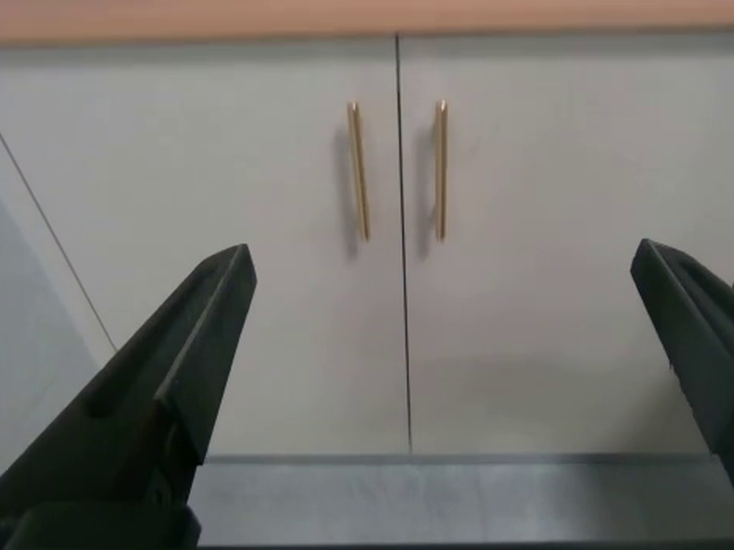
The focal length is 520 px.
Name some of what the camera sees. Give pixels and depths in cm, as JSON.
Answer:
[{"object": "double cabinet doors", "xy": [403, 275], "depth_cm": 60.3}]

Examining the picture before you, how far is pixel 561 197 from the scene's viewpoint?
0.52m

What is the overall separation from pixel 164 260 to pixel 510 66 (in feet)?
1.41

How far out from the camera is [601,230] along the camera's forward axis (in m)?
0.54

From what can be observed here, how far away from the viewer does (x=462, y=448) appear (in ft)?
2.71

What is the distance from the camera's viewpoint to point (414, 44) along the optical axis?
44.1 centimetres

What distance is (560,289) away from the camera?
0.60 metres

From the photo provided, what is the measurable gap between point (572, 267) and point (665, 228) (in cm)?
10.7

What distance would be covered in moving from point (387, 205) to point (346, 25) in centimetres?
18.0

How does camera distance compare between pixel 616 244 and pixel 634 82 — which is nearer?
pixel 634 82

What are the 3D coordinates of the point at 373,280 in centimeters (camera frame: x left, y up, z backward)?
(-1.0, -0.7, -60.9)

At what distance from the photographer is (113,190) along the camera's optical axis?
558mm

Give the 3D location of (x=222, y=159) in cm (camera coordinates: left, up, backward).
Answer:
(14.2, 11.5, -52.5)

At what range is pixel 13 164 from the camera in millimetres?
550

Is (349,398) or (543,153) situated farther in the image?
(349,398)

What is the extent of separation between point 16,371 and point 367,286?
0.41m

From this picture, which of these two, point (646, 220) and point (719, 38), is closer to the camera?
point (719, 38)

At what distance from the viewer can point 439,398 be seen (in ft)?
2.44
